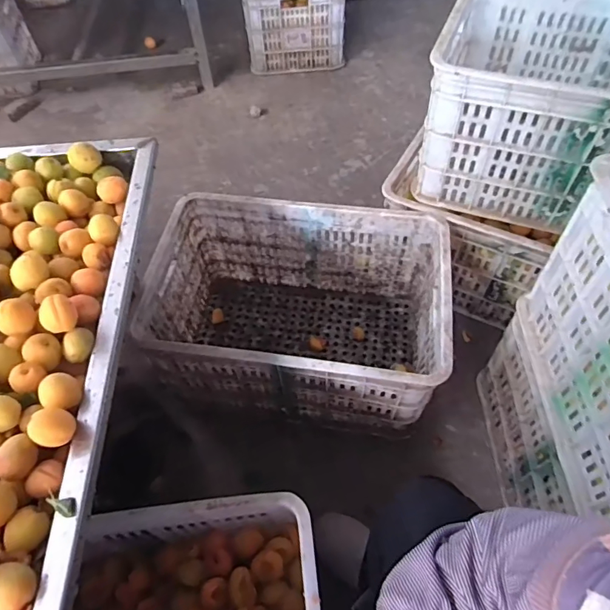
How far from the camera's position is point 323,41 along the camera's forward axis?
166.1 centimetres

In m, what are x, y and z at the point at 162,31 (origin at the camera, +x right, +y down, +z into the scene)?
(-0.605, -1.157, 1.935)

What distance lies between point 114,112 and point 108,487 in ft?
4.234

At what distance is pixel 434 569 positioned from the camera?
332 mm

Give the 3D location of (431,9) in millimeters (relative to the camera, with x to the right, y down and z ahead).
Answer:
(446, -1041, 1622)

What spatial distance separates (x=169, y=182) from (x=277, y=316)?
609 mm

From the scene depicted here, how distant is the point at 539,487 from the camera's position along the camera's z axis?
2.302ft

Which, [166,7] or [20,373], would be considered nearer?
[20,373]

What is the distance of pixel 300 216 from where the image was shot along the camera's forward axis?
0.914m

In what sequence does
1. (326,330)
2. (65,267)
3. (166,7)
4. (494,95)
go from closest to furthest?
(65,267), (494,95), (326,330), (166,7)

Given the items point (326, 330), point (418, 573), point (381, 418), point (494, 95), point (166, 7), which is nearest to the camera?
point (418, 573)

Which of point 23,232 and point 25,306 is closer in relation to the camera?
point 25,306

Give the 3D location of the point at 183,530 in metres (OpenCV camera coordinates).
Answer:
(-0.168, 0.313, 0.627)

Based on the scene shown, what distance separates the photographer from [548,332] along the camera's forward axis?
0.694 metres

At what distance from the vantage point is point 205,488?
2.894ft

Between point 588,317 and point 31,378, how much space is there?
25.71 inches

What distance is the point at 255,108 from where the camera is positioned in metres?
1.537

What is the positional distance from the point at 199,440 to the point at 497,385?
0.596m

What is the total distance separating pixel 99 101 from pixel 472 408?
158.2 cm

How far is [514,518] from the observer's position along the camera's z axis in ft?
1.075

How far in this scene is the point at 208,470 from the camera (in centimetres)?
89.7

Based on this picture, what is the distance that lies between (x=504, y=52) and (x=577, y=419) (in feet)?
2.437

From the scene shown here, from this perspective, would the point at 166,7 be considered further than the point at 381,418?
Yes
